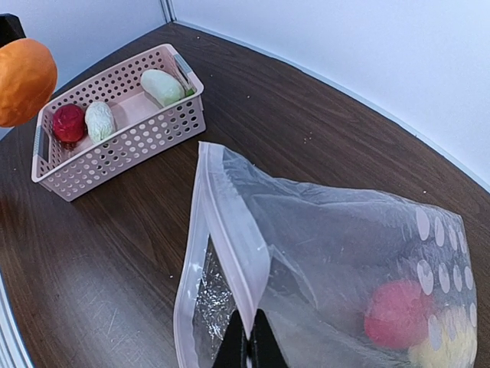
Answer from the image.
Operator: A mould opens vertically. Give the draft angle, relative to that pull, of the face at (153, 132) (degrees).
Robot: 4
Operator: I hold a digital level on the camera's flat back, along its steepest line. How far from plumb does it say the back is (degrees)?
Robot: 58
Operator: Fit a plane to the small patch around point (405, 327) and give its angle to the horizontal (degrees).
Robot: 1
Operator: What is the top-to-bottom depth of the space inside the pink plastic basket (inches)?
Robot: 3.2
